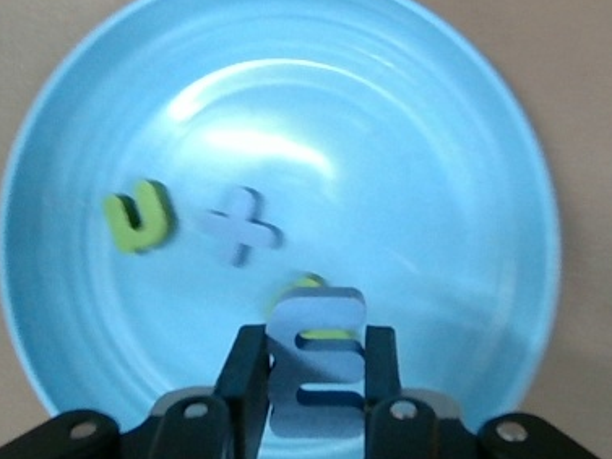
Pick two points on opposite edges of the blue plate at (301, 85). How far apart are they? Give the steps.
Actual span ≈ 19.6 cm
Opposite edges: (0, 197), (552, 194)
Span in the image = √((552 − 0)² + (197 − 194)²) = 552 px
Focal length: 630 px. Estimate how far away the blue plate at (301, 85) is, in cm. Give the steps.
Depth = focal length × actual span / span in the image = 630 × 19.6 / 552 = 22.4 cm
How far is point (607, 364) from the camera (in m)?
0.232
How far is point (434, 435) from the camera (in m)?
0.111
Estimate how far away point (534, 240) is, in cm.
21.8
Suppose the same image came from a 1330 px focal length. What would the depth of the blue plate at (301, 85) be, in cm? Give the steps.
Depth = focal length × actual span / span in the image = 1330 × 19.6 / 552 = 47.2 cm
